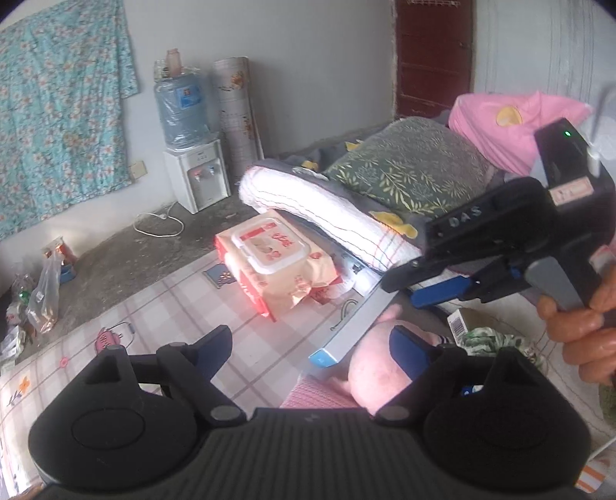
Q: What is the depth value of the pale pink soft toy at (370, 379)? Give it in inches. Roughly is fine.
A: It's about 9 in away.
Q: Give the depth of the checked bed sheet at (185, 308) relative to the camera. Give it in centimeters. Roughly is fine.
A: I'd estimate 38 cm.
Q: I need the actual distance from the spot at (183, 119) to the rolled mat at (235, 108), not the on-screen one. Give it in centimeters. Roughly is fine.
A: Estimated: 34 cm.
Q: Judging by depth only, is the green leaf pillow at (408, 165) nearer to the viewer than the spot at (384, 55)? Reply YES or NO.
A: YES
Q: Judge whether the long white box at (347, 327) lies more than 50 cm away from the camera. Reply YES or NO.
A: NO
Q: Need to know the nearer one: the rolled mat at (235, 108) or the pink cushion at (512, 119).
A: Looks like the pink cushion.
